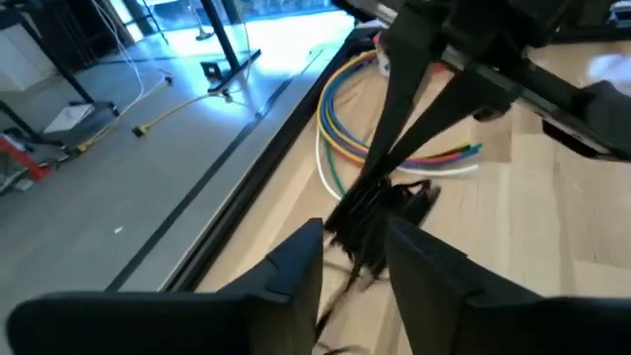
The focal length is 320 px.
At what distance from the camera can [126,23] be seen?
3.96m

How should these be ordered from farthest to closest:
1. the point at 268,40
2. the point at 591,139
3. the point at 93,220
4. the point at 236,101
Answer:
the point at 268,40 > the point at 236,101 > the point at 93,220 > the point at 591,139

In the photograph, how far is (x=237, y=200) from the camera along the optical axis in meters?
0.38

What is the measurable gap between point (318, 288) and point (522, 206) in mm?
282

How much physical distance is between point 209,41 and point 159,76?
72.6 cm

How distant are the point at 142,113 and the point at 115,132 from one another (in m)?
0.27

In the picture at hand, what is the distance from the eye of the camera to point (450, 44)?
154mm

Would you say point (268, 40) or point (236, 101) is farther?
point (268, 40)

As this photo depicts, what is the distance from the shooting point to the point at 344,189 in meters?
0.37

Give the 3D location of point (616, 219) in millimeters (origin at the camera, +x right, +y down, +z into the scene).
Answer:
(254, 33, 268)

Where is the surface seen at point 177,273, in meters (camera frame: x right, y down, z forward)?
(-0.139, 0.092, 0.314)

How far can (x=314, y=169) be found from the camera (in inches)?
16.05

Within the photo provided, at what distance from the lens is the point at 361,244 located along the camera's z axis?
160 mm

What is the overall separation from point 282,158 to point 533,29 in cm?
33.6

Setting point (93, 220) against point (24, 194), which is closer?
point (93, 220)

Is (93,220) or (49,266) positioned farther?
(93,220)

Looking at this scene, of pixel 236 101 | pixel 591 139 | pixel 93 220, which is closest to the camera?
pixel 591 139

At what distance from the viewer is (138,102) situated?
2.99 m

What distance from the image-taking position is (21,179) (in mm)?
2407

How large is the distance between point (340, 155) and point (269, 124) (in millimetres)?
1806

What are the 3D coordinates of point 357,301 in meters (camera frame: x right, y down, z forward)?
(0.033, 0.103, 0.272)

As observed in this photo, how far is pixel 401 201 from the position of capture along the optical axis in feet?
0.57

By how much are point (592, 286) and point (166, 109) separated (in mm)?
2984
